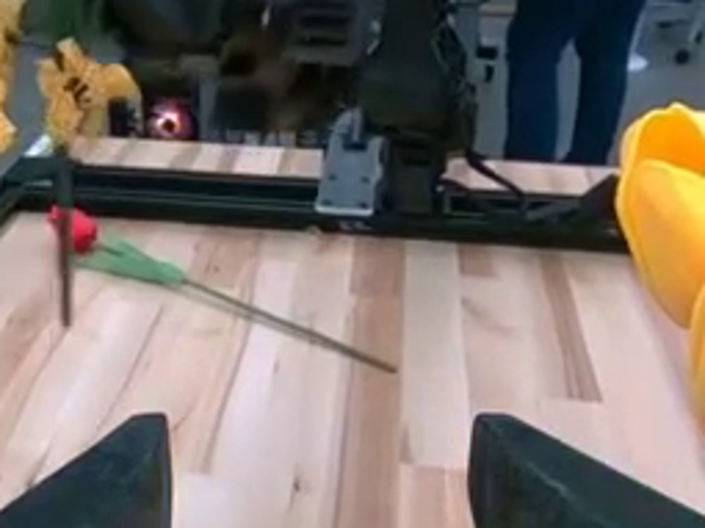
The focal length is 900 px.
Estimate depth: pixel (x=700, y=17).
About 4762 mm.

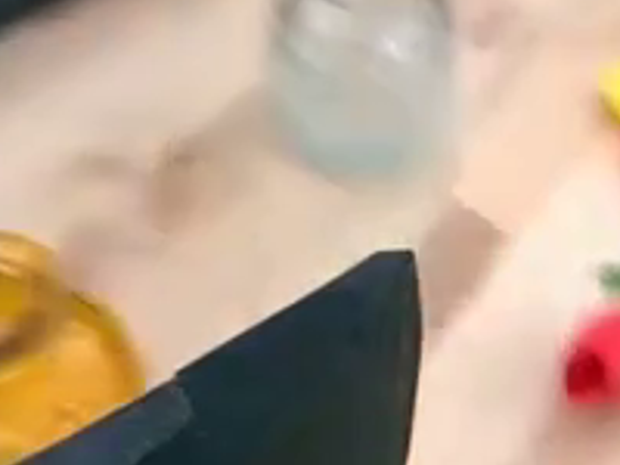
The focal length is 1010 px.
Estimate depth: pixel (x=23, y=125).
About 430 mm.

